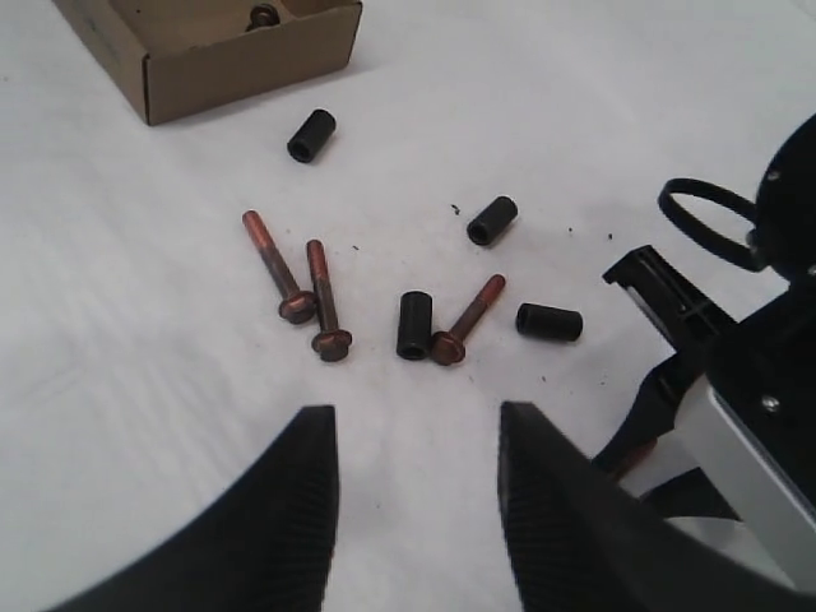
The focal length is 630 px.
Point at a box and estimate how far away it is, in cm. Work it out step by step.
Position in the image: (255, 64)
Opposite edges: (98, 62), (347, 62)
Size in pixels = 347 − 98 = 249 px
Real size ≈ 15.6 cm
Distance = focal length × real size / size in pixels = 630 × 15.6 / 249 = 39.5 cm
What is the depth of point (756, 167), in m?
0.523
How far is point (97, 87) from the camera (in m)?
0.372
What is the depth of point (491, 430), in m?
0.319
